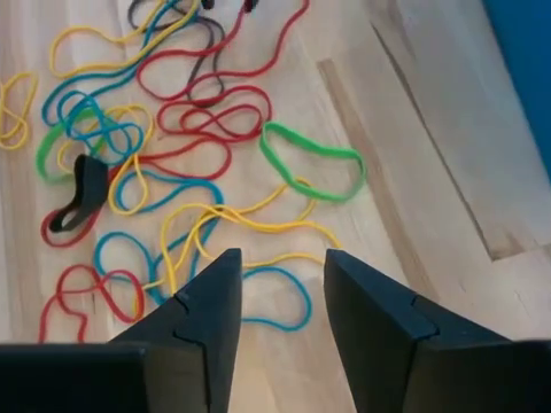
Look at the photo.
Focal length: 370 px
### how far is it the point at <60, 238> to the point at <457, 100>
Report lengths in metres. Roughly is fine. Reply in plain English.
A string stretched from the point at <60, 238> to the point at <457, 100> would measure 0.27 metres.

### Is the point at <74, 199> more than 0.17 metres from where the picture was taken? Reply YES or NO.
YES

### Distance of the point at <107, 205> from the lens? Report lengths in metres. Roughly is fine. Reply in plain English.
The camera's distance to the point at <107, 205> comes out to 0.25 metres.

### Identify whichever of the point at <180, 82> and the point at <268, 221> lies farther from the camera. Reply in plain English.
Checking the point at <180, 82> against the point at <268, 221>, the farther from the camera turns out to be the point at <180, 82>.

